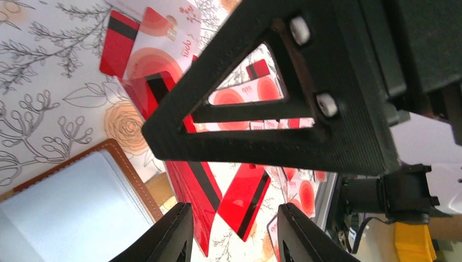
the wallet at (x=79, y=212) distance from lens: 137 millimeters.
depth at the red card at (x=122, y=27): 181 millimeters.
sideways and up-down fingertip shift to the red card at (x=122, y=27): Left: 88 millimeters, then up: 67 millimeters.
sideways alignment to the wallet at (x=79, y=212): Left: 92 millimeters.
